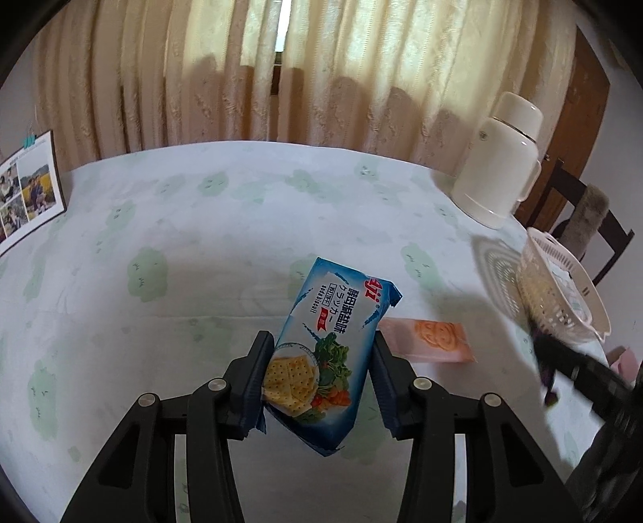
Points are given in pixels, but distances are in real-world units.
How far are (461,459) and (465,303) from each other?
0.157 m

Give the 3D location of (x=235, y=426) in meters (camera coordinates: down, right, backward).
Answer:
(0.047, -0.026, -0.063)

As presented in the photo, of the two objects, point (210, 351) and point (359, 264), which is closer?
point (210, 351)

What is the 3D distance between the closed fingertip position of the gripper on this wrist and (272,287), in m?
0.084

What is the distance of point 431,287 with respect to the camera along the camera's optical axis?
23.3 cm

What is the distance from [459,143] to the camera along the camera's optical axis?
839 mm

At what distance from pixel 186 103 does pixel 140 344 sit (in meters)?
0.793

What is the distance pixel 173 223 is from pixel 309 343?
0.723ft

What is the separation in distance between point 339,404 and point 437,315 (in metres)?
0.158

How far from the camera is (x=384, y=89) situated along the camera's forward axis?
2.041ft

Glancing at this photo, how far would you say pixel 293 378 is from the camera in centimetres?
9.4

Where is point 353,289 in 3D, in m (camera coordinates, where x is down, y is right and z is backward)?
(0.008, 0.017, -0.124)

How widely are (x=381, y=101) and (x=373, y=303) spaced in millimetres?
812

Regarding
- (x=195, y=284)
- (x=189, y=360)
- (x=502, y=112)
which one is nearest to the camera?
(x=189, y=360)

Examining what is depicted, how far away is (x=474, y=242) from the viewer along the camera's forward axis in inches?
12.36

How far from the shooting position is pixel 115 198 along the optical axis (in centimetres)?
25.3

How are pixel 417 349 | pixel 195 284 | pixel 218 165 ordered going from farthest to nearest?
pixel 218 165, pixel 195 284, pixel 417 349

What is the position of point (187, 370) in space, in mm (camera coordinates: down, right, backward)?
(65, -89, -140)

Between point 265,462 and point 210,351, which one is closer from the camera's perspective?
point 265,462

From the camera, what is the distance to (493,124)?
273 mm

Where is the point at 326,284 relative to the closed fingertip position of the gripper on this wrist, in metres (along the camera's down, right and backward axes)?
(-0.029, 0.003, 0.003)

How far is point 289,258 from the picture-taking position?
227 millimetres

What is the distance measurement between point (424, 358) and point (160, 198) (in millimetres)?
341

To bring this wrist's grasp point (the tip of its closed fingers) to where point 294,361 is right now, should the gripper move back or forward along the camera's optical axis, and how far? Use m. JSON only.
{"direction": "back", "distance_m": 0.031}

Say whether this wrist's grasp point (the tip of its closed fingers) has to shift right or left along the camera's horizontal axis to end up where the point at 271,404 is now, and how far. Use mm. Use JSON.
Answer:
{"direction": "left", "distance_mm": 19}

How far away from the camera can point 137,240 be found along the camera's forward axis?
0.687 feet

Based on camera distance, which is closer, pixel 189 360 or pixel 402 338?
pixel 189 360
